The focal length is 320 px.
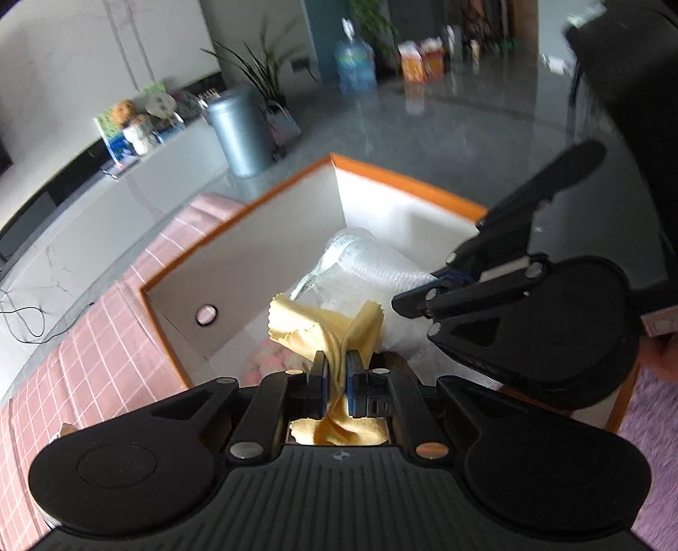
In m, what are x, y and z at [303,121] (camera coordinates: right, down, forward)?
(-0.224, -0.974, 1.722)

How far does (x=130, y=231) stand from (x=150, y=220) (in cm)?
11.0

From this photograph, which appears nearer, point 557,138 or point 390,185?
point 390,185

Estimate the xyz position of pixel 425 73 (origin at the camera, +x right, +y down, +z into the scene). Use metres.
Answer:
(0.664, -1.658, 2.036)

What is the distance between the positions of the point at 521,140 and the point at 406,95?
0.908 metres

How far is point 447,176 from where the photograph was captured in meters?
1.124

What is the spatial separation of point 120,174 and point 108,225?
0.736ft

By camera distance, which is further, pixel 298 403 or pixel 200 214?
pixel 200 214

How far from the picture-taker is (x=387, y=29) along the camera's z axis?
1818 millimetres

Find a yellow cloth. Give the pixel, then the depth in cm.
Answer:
(321,326), 14.1 cm

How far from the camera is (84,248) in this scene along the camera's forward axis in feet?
3.304

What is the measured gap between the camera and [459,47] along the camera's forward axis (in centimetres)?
251.8

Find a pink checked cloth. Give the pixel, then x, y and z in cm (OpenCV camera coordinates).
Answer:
(84, 352), at (-32.9, 8.7, 30.3)

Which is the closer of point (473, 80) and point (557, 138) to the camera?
point (557, 138)

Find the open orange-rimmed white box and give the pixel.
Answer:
(407, 187)

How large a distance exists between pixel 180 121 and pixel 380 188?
4.685ft

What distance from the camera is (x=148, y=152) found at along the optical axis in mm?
1147

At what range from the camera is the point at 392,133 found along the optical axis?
143.2 centimetres

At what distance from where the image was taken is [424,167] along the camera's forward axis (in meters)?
1.189

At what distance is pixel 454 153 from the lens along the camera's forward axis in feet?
4.037

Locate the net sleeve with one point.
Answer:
(369, 271)
